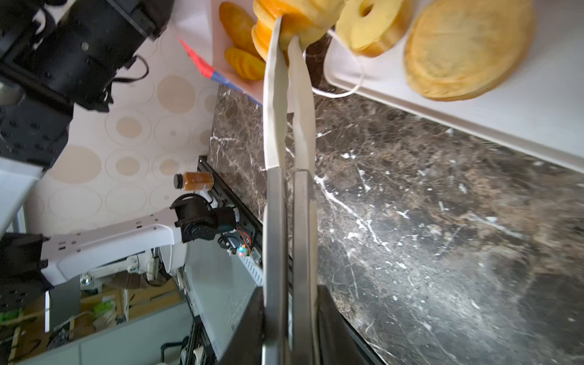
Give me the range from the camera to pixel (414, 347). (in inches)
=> 10.0 in
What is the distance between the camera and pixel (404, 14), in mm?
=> 223 mm
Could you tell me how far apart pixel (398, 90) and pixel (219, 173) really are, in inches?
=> 20.7 in
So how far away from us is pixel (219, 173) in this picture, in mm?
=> 633 mm
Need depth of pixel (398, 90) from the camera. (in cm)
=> 26.0 cm
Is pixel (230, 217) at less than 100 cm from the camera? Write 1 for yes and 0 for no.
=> 1
